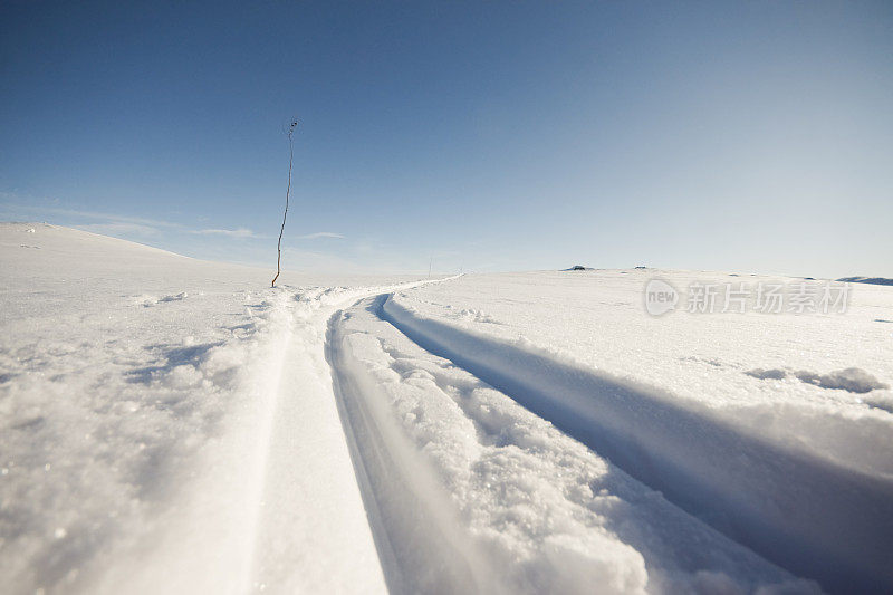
Operator: Which one is less deep in the scene, the distant pole marker @ column 288, row 192 or the surface at column 881, row 478?
A) the distant pole marker @ column 288, row 192
B) the surface at column 881, row 478
Robot: B)
Operator: Give the depth of the surface at column 874, row 477 relative to the camera.
A) 77.0 centimeters
B) 268.9 centimeters
C) 502.6 centimeters
D) 143.9 centimeters
Robot: A)
Operator: Looking at this photo, what's the depth of the surface at column 803, row 473?
A) 31.9 centimeters
B) 79.7 centimeters
C) 50.5 centimeters
D) 126.0 centimeters
Robot: B)
Operator: From where this photo was taken, how far away is the surface at column 834, row 479?
A) 157.4 centimeters
B) 78.4 centimeters
C) 39.0 centimeters
Robot: B)
